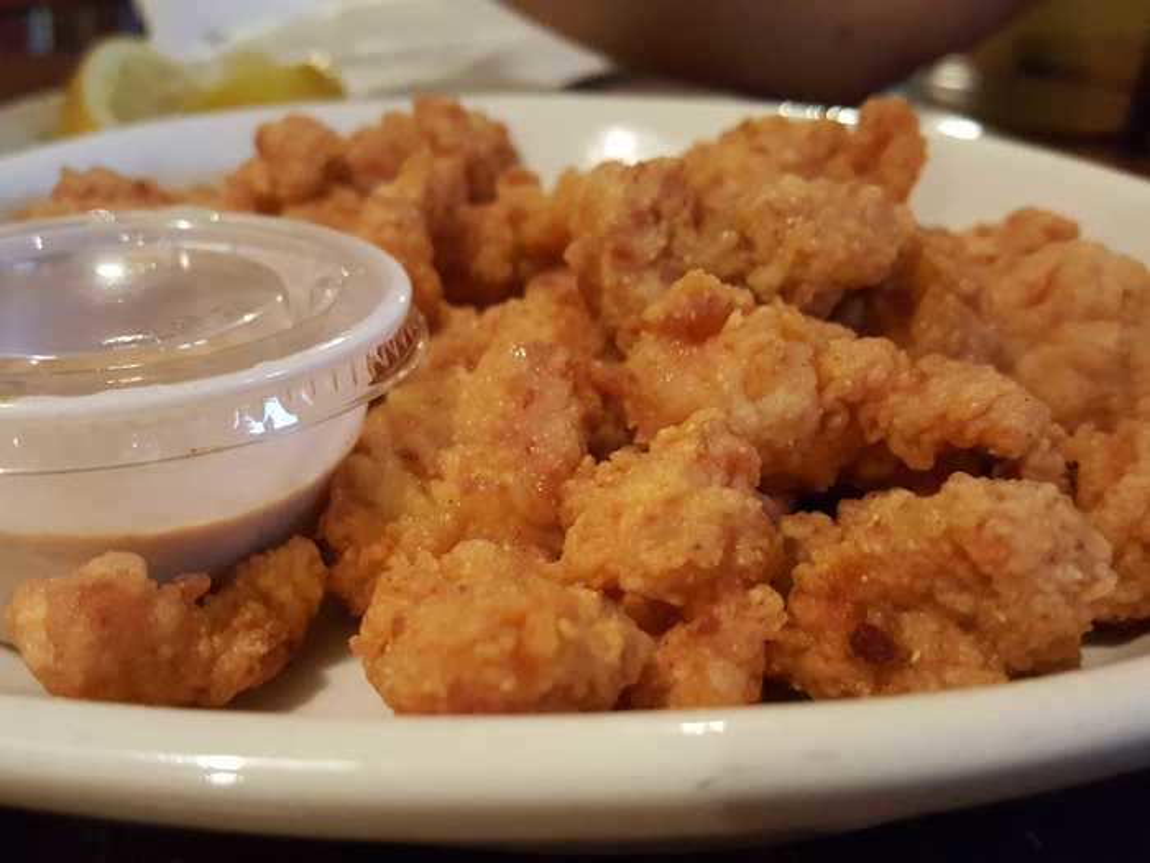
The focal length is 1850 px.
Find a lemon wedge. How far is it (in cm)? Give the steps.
Position in the image: (181, 87)
Edges: (66, 91), (335, 78)
Size in the image = sqrt((335 - 66)^2 + (91 - 78)^2) = 269 px
Actual size ≈ 6.0 cm
Distance = focal length * actual size / size in the image = 1850 * 6.0 / 269 = 41.3 cm
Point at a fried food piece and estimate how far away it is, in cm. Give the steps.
Position in the image: (818, 388)
Edges: (631, 349), (1052, 441)
Size in the image = sqrt((1052 - 631)^2 + (441 - 349)^2) = 431 px
Actual size ≈ 5.6 cm
Distance = focal length * actual size / size in the image = 1850 * 5.6 / 431 = 24.0 cm
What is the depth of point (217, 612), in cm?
23.3
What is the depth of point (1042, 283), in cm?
26.9
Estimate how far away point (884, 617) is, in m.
0.23
